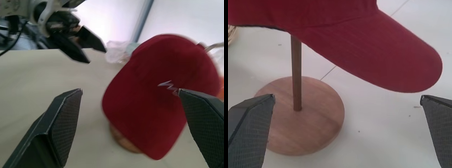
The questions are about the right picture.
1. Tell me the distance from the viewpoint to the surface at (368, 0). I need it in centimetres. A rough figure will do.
14 cm
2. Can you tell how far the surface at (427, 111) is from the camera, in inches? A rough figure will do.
4 in
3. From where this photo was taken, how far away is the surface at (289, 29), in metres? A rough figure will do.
0.14 m
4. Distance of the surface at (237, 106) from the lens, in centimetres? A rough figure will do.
8 cm
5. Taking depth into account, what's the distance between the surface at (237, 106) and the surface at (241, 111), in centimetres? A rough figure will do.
1 cm
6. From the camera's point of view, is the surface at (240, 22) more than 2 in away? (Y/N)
Y
